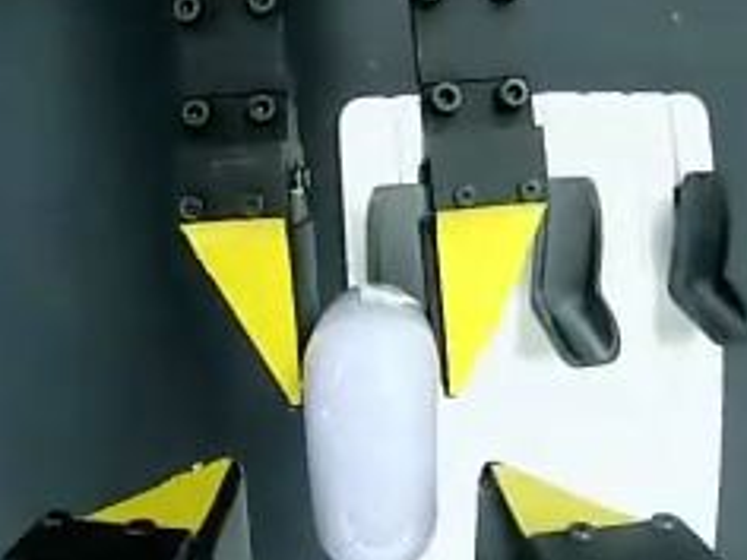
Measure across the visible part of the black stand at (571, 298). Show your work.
Real size ≈ 6.7 cm
Edges: (554, 178), (582, 366)
Apparent size = √((582 - 554)² + (366 - 178)²) = 190 px
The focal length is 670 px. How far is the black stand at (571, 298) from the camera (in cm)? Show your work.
Depth = focal length × real size / apparent size = 670 × 6.7 / 190 = 23.6 cm
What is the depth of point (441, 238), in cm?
11.3
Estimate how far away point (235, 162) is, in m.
0.114
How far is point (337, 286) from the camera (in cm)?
25.7
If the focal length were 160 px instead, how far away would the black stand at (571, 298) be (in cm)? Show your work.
Depth = focal length × real size / apparent size = 160 × 6.7 / 190 = 5.6 cm
